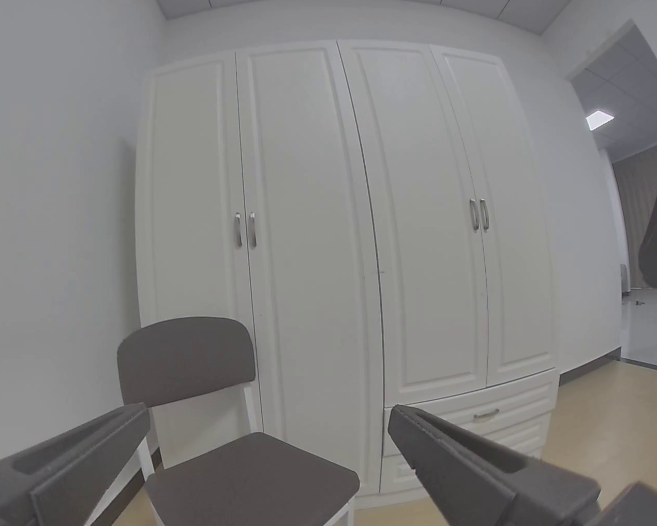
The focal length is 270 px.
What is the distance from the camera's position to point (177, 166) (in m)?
0.791

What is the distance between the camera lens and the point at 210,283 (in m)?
0.779

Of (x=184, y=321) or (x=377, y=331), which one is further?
(x=377, y=331)

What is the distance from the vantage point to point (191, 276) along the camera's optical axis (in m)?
0.772

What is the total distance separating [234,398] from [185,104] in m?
1.056

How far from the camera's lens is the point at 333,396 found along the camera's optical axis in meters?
0.806

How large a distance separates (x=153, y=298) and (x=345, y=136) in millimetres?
841

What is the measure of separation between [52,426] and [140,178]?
0.877 meters

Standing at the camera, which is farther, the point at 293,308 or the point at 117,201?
the point at 117,201

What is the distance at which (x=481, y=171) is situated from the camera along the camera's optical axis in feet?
3.067

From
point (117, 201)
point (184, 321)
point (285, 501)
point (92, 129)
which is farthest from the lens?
point (117, 201)

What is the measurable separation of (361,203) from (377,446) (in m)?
0.812

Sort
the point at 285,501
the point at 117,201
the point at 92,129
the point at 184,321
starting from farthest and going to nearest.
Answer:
the point at 117,201 > the point at 92,129 > the point at 184,321 > the point at 285,501

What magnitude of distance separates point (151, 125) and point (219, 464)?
1.129 metres

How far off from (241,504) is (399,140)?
1.110 m

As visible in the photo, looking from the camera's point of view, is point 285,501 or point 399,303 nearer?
point 285,501

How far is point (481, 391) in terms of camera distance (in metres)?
0.864

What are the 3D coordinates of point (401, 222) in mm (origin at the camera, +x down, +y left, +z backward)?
(-131, -238, -875)

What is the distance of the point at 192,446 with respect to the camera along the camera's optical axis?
0.721 metres

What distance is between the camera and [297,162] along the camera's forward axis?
0.845 m

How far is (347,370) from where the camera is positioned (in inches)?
32.22

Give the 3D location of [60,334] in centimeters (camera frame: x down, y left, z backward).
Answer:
(22.1, 81.9, -55.0)

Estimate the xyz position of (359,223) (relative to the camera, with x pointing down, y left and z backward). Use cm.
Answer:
(-12.4, -9.8, -85.6)
